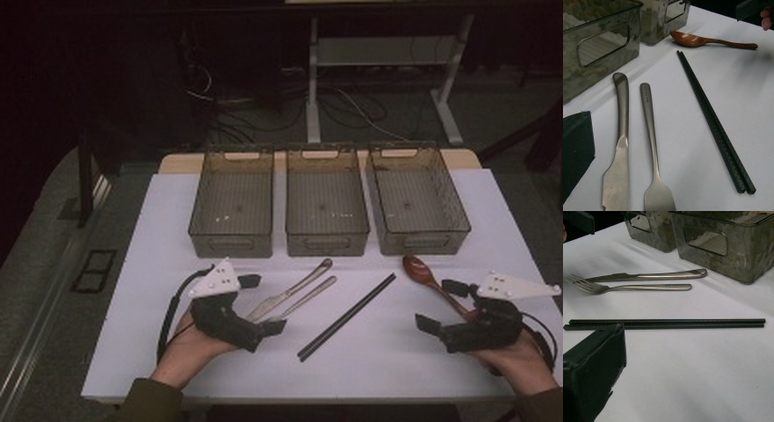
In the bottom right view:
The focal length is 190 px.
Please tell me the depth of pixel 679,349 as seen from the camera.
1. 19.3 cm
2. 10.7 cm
1. 19.3 cm
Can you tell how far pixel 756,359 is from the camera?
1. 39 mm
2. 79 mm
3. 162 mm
3. 162 mm
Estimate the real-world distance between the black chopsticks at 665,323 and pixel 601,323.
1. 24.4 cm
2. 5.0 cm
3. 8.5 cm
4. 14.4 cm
3. 8.5 cm
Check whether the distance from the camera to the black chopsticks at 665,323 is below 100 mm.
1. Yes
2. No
2. No
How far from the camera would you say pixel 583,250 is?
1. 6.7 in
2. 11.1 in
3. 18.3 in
3. 18.3 in
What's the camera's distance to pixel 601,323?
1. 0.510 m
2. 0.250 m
2. 0.250 m
